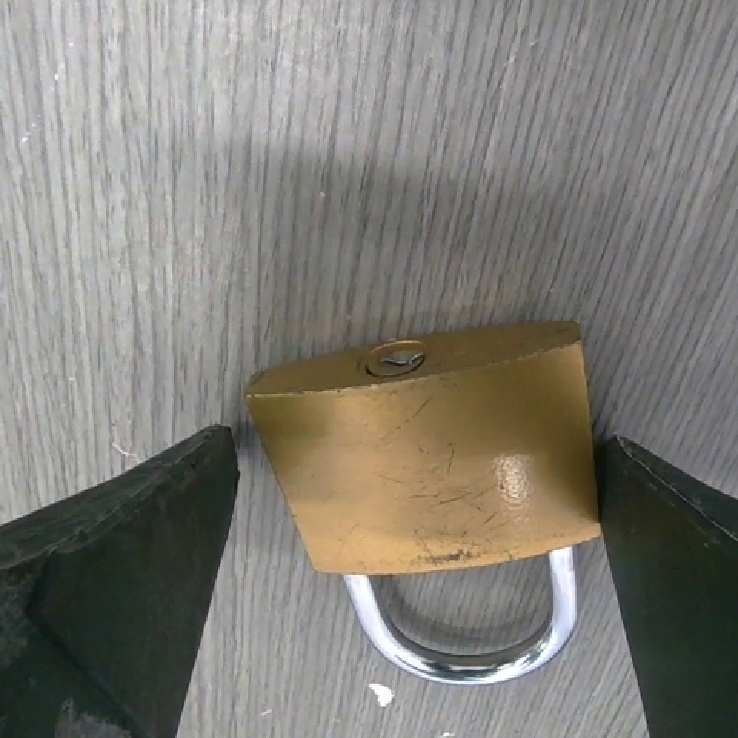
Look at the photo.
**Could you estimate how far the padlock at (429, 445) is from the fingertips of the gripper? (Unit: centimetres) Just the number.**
2.2

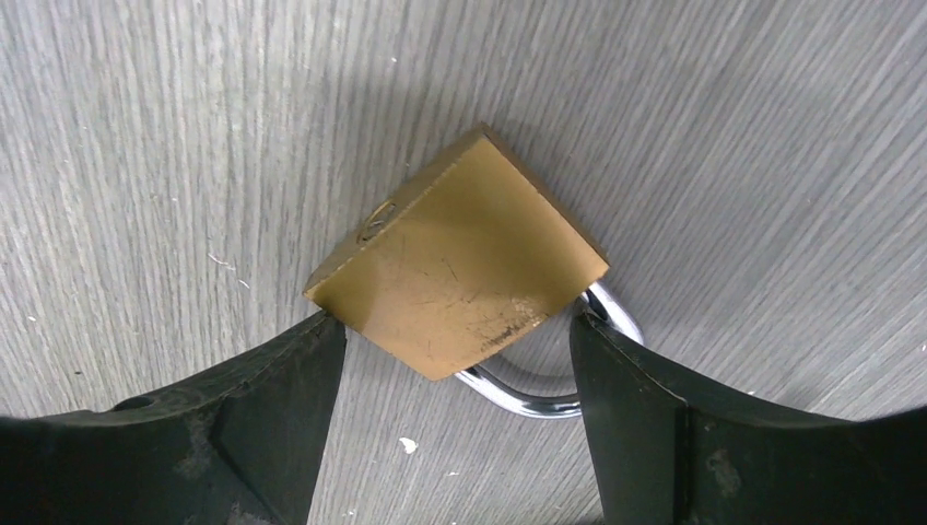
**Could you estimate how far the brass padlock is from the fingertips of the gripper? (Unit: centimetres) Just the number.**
4.1

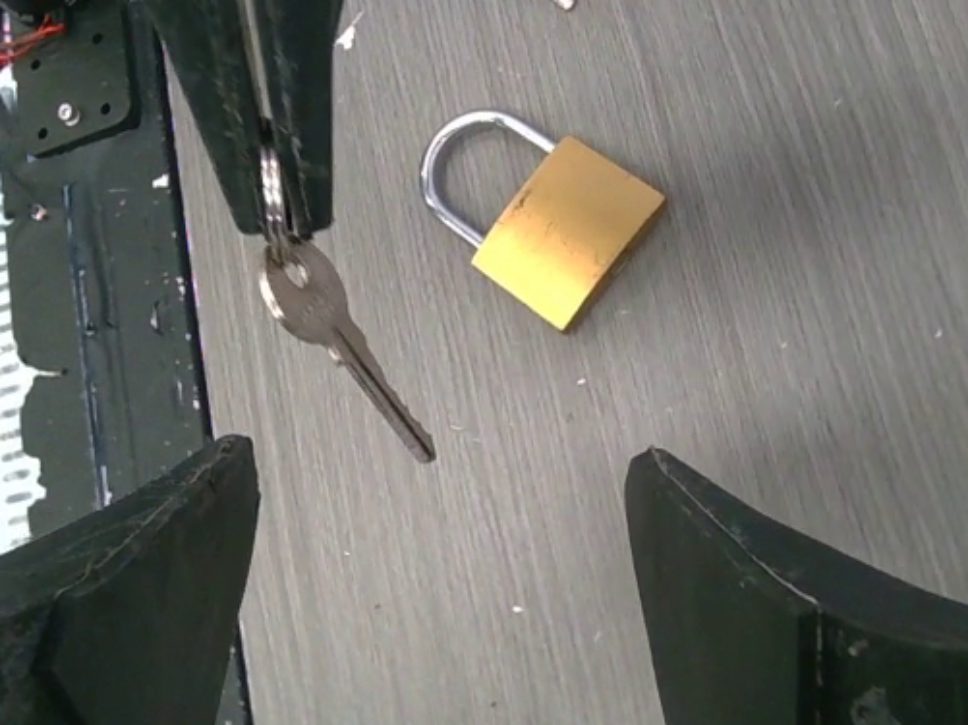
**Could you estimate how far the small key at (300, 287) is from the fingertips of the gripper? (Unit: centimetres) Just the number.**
4.2

